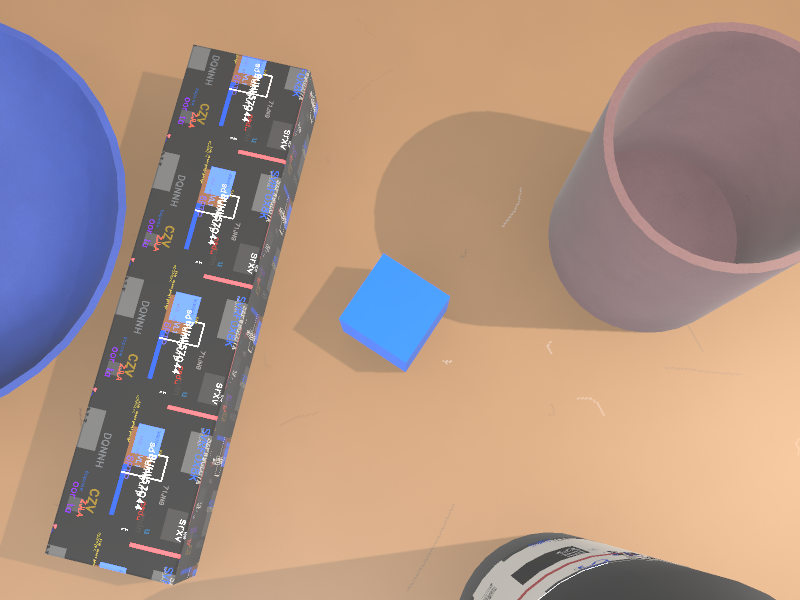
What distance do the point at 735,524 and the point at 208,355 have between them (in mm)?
217

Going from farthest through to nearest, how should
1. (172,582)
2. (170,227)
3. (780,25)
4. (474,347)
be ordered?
(780,25), (474,347), (170,227), (172,582)

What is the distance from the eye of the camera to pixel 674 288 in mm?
325

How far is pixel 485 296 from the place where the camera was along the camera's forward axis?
0.41 metres

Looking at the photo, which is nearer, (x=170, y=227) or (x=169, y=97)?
(x=170, y=227)

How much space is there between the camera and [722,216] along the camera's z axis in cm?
41.0

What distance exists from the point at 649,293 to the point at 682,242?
0.253ft

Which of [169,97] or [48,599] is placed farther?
[169,97]

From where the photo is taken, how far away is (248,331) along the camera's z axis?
38.0 centimetres

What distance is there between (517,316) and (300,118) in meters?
0.12

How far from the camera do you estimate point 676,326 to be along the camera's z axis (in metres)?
0.40

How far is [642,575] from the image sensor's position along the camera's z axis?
208 millimetres

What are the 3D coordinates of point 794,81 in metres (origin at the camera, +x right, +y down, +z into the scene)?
(0.128, -0.071, 0.320)

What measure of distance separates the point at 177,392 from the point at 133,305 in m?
0.04

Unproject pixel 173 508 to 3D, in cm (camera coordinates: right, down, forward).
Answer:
(-8.1, 7.5, 35.2)

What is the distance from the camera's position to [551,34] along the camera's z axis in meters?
0.43

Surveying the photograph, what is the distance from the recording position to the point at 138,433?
0.36 meters

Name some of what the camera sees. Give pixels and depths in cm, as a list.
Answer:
- cube [394, 312]: 37.5 cm
